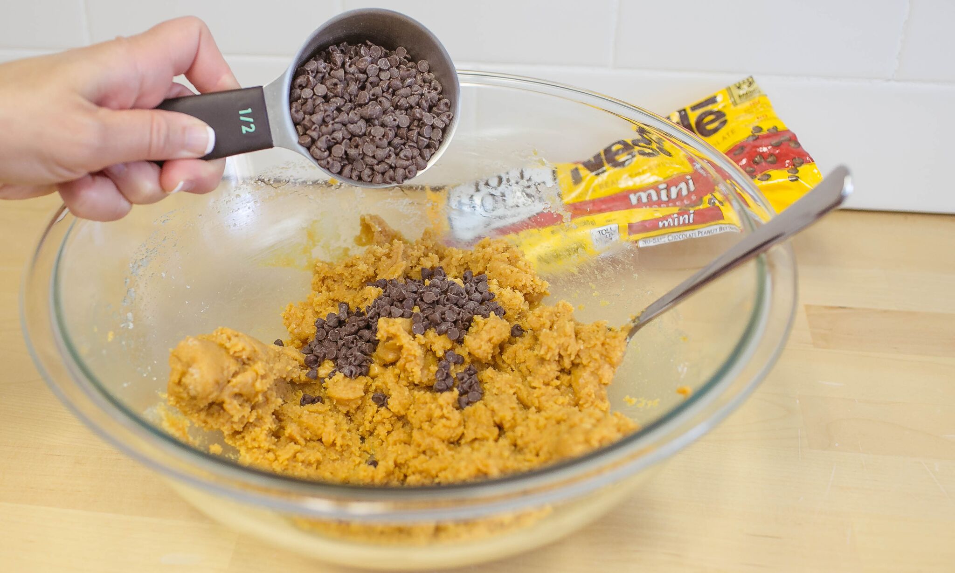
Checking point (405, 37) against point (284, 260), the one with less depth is point (405, 37).
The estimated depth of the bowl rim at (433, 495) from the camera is 27.3 centimetres.
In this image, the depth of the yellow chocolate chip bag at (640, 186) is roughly 44.2 centimetres.
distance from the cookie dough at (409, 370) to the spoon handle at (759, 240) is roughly 16.0 centimetres
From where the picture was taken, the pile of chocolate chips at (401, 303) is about 41.8 centimetres away.
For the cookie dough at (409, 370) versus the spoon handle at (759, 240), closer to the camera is the spoon handle.
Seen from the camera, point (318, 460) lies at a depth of 36.4 centimetres.
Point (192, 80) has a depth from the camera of 40.1 centimetres.
